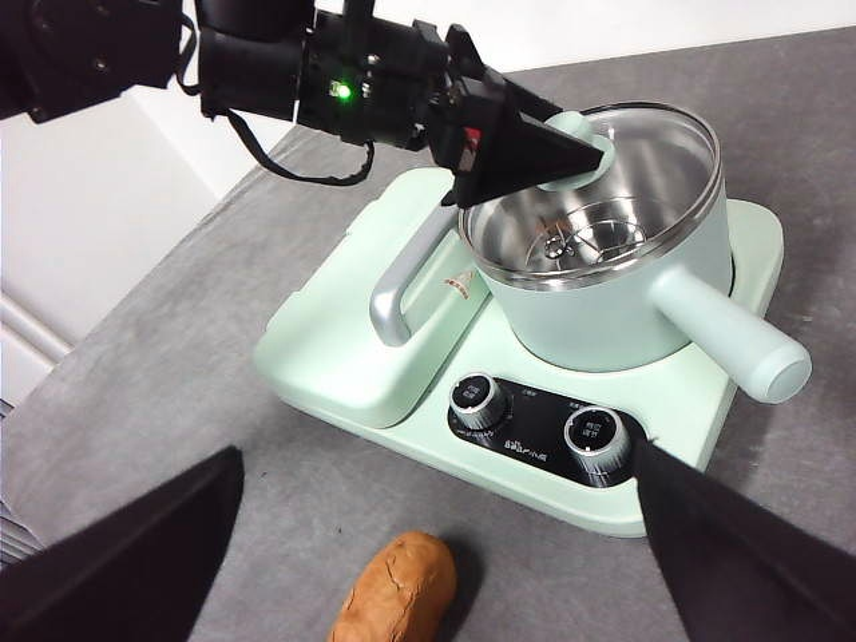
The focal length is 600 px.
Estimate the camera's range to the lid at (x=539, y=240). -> ~39.8cm
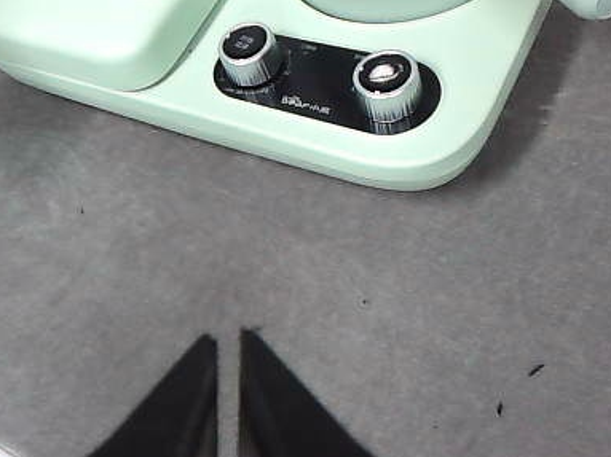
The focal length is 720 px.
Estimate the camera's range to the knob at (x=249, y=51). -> ~40.7cm
